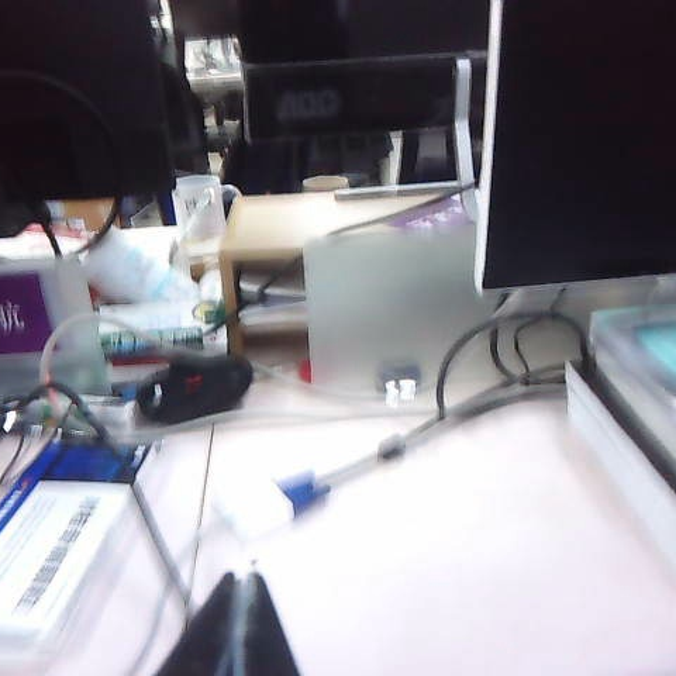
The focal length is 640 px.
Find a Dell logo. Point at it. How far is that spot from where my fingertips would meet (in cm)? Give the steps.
Where the fingertips would meet: pixel (242, 596), depth ≈ 9.5 cm
Dell logo: pixel (313, 104), depth ≈ 66.7 cm
Ahead = object depth - fingertip depth = 66.7 - 9.5 = 57.2 cm
Right of the fingertips ≈ 1.8 cm
Down from the fingertips ≈ -28.2 cm
Straight-line distance = √(ahead² + right² + down²) = √(57.2² + 1.8² + (-28.2)²) = 63.8 cm
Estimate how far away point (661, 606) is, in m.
0.400
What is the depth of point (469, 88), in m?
0.659
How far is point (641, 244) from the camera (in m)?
0.399
